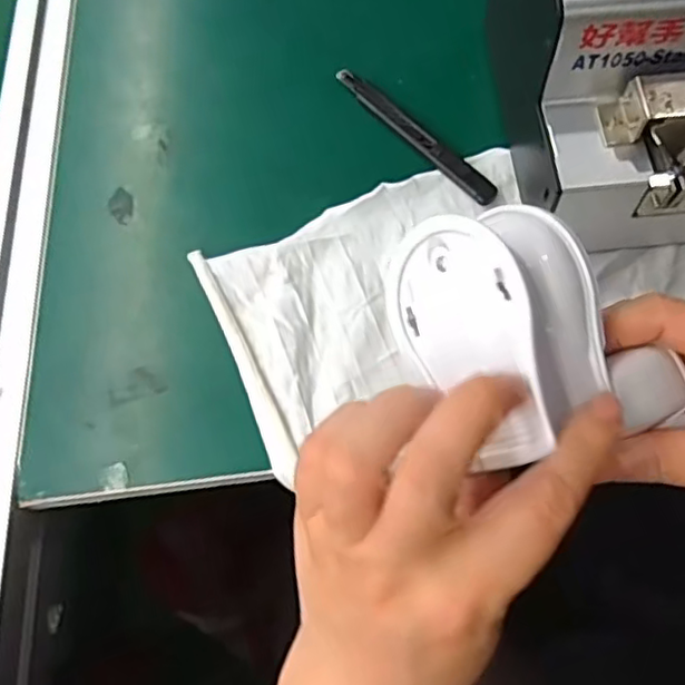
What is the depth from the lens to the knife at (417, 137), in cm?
45.6
